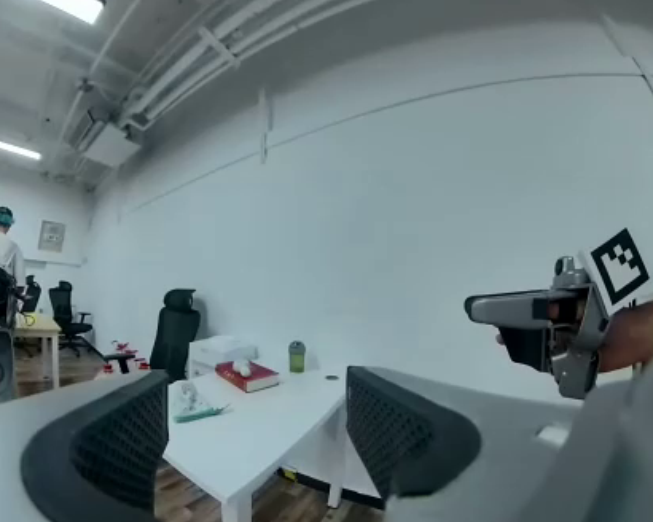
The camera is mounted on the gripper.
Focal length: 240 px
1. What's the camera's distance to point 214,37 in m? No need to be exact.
1.1 meters
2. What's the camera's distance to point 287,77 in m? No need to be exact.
1.6 meters
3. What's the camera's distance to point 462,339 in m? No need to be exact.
1.0 meters
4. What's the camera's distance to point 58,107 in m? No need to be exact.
1.6 meters
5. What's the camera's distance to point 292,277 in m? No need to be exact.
1.4 meters
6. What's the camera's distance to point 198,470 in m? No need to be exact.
0.4 meters
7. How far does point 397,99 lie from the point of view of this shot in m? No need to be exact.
1.2 meters
